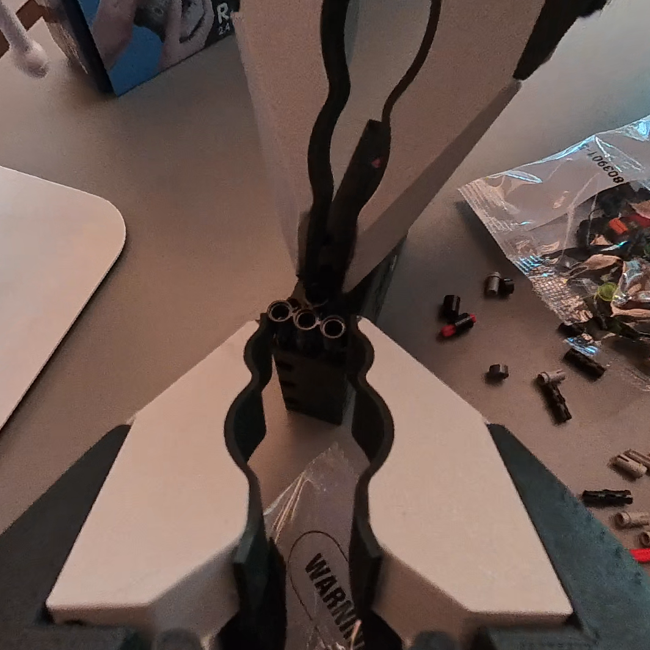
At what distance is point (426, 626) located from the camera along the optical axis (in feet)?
0.20

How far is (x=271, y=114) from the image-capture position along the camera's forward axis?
11.9cm

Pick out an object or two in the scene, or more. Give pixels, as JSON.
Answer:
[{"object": "clear bag", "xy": [321, 555]}]

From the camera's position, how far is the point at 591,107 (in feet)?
0.94

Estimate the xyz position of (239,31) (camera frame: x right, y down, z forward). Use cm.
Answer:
(-1.9, -6.2, 11.4)

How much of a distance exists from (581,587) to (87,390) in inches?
7.77

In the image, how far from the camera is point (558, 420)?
0.20 meters

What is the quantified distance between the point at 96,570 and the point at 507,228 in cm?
22.3

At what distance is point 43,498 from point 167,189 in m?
0.21

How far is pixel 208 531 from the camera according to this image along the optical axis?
0.07m

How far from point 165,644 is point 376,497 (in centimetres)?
3.7

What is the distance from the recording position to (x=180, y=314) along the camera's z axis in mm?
224

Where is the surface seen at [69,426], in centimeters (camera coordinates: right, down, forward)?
(-10.6, 4.3, 19.7)

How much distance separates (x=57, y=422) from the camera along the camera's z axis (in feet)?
0.65

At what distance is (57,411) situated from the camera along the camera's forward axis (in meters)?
0.20
